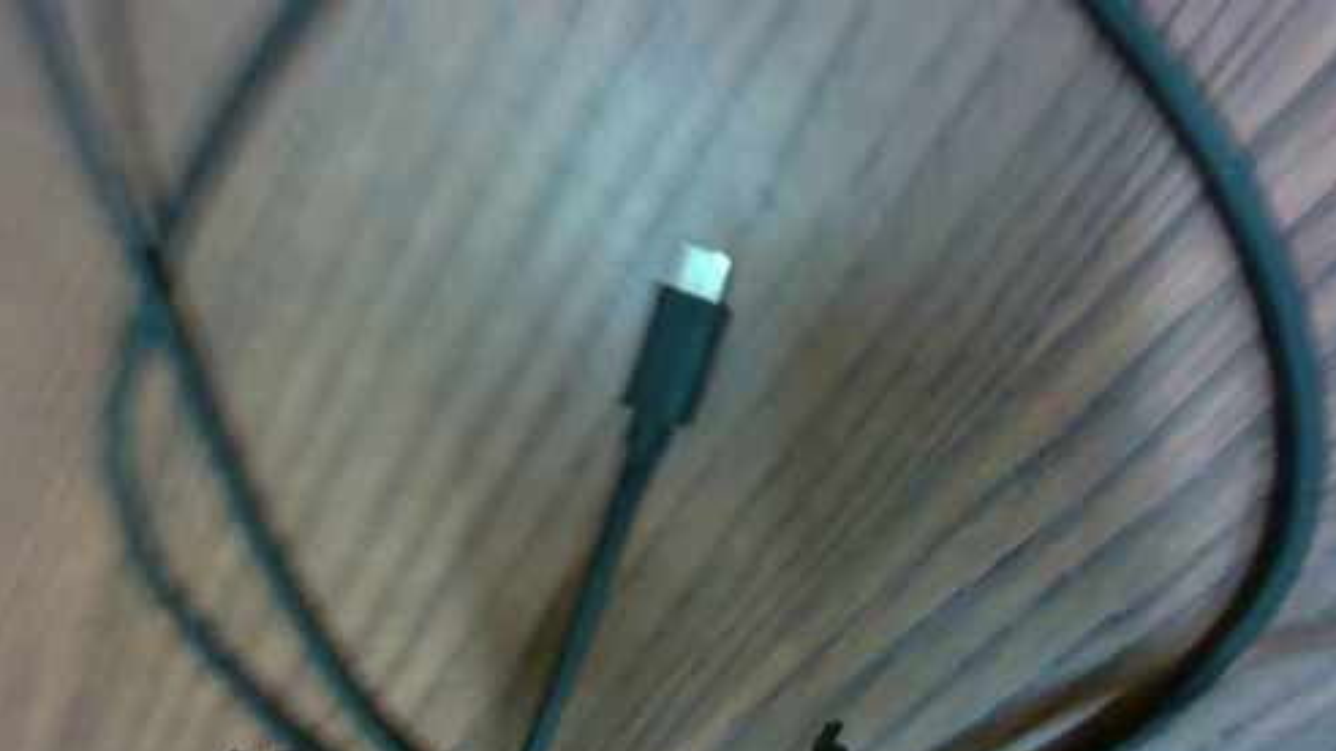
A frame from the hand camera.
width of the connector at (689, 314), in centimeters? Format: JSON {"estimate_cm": 1.1}
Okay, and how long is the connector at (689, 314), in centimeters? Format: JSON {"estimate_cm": 2.9}
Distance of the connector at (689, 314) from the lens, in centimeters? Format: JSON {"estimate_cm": 13.9}
